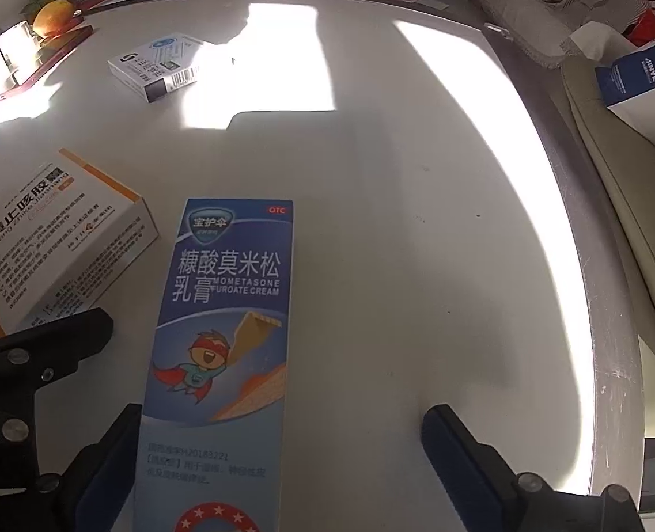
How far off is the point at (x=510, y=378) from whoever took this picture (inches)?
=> 4.8 inches
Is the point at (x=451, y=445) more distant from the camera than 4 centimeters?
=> yes
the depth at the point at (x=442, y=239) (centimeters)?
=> 15.5 centimeters
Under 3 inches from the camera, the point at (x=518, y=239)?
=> no
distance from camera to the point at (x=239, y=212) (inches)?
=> 4.7 inches
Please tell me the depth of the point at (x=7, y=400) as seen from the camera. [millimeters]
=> 60 millimeters
